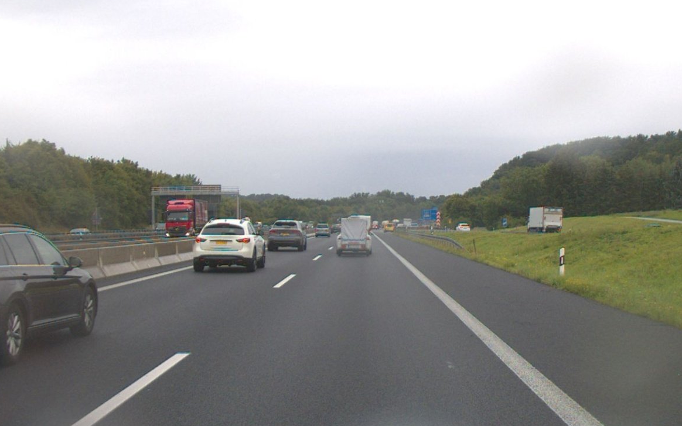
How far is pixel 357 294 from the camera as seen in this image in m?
21.1

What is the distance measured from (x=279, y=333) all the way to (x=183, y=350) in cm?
207

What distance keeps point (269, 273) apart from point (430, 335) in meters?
16.7

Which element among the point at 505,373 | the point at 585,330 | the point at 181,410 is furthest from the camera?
the point at 585,330

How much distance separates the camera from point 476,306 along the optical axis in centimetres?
1793

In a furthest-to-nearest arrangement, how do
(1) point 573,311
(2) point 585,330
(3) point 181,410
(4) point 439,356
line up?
(1) point 573,311, (2) point 585,330, (4) point 439,356, (3) point 181,410

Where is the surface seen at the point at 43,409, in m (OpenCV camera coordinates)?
(-2.43, 1.53, 7.82)

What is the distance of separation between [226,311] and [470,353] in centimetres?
662

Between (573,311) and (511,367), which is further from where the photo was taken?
(573,311)

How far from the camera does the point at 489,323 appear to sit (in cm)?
1503

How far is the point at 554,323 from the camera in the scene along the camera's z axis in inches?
593

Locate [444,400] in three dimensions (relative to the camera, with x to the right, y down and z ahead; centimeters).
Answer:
(91, 157, 827)

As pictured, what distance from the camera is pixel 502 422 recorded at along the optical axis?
24.1 feet

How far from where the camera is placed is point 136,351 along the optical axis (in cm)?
1155

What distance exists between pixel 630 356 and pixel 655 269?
62.0 feet

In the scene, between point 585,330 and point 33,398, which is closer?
point 33,398

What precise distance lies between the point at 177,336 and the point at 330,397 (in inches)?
198

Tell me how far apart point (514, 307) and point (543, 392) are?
936 cm

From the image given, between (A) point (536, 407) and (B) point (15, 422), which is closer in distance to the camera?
(B) point (15, 422)

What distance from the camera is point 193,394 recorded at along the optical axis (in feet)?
28.4

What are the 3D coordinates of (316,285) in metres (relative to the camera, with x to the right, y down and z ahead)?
(-0.61, 1.75, 23.97)

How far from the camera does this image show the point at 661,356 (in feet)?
36.4

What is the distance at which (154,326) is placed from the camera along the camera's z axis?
14.6m
